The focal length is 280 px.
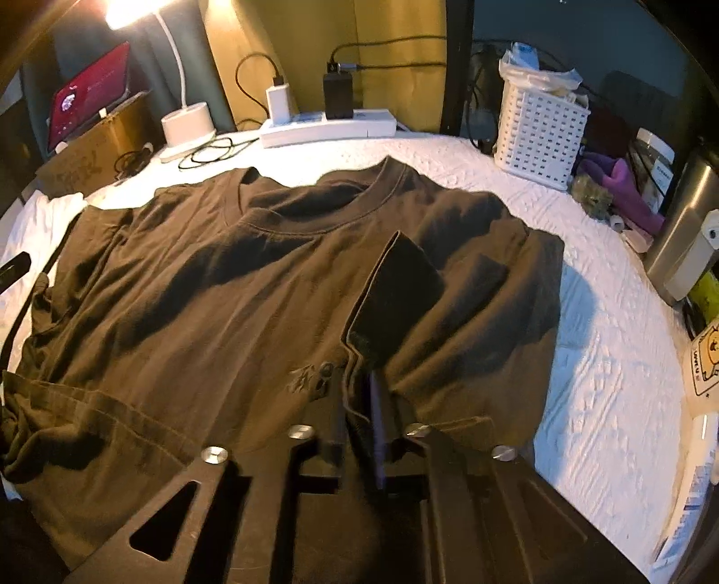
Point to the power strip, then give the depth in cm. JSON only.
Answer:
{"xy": [328, 128], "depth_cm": 30.9}

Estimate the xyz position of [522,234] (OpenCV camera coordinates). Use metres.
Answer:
(0.123, -0.055, 0.176)

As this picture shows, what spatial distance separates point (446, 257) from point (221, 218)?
0.634 ft

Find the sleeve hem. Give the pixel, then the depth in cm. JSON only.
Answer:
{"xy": [355, 342], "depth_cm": 13.3}

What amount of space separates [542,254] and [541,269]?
1.2cm

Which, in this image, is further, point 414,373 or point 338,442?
point 414,373

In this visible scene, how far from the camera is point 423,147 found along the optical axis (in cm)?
30.2

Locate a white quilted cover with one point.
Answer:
(598,342)

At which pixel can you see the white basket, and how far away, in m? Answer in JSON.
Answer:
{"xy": [539, 126], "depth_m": 0.202}

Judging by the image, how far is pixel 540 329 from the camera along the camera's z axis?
12.8 centimetres

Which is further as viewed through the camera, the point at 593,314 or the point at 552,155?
the point at 552,155

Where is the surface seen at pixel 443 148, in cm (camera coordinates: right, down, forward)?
(11.0, -20.7, 30.3)

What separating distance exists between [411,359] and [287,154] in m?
0.298

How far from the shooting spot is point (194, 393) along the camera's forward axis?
130 mm

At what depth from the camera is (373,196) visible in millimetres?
214

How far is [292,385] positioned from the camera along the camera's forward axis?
13.2 centimetres

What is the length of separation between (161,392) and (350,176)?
224mm

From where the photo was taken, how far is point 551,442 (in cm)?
10.8

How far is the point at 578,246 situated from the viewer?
0.191 m

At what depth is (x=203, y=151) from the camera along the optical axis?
13.48 inches

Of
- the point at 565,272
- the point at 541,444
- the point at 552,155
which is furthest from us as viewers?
the point at 552,155
